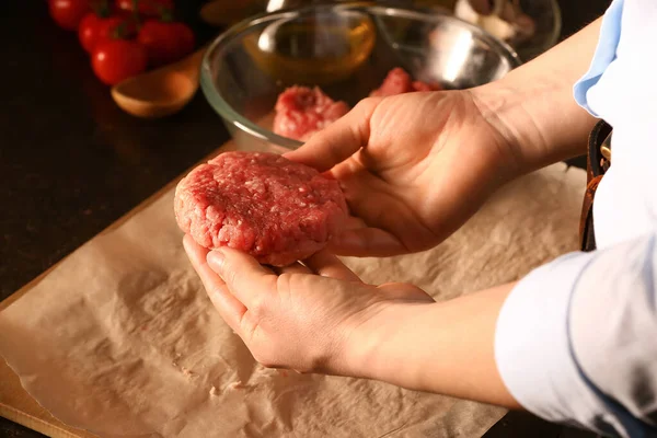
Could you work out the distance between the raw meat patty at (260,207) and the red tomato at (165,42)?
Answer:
40.9 centimeters
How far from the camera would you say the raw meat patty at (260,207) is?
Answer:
66.7 centimeters
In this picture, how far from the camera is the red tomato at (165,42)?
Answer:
102.9 centimeters
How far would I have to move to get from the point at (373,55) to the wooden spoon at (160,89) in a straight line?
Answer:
19.0 centimeters
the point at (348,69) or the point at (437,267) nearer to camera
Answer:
The point at (437,267)
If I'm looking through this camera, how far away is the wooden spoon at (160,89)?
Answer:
97.7 centimeters
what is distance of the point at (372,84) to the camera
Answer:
94.1 centimeters
